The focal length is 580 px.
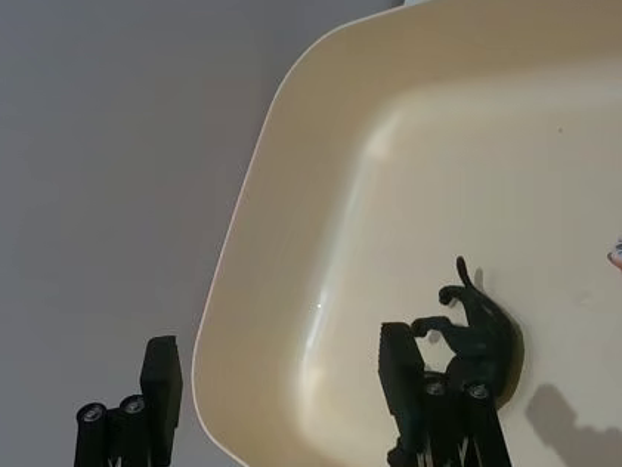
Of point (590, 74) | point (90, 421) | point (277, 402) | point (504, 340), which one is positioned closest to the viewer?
point (90, 421)

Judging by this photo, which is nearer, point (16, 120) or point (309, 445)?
point (16, 120)

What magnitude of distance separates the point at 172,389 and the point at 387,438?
16.7 cm

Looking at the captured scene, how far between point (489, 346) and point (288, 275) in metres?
0.123

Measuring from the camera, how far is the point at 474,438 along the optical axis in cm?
14.3

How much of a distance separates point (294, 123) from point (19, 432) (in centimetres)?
21.9

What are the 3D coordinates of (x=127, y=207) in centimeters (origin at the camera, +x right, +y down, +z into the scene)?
(-9.2, -1.3, 28.6)

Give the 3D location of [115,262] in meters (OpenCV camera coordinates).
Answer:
(-0.098, 0.014, 0.283)

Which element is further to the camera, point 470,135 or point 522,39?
point 470,135

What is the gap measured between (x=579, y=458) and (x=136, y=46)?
0.270 metres

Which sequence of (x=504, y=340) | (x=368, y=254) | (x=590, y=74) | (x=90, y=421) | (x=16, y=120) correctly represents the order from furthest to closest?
(x=368, y=254) > (x=590, y=74) > (x=504, y=340) > (x=16, y=120) > (x=90, y=421)

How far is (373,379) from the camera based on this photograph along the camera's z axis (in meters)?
0.311

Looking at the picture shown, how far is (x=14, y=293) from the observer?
249 millimetres

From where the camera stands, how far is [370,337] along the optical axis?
32.2 cm

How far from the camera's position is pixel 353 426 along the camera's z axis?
305 mm

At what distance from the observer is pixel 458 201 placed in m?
0.322

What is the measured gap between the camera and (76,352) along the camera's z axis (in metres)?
0.272

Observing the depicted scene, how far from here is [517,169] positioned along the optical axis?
12.13 inches

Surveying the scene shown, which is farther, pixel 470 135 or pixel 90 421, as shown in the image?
pixel 470 135

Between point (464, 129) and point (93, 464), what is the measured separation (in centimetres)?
27.2

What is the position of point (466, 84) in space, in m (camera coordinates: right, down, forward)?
(0.086, -0.083, 0.337)

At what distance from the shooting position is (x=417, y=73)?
1.133 feet
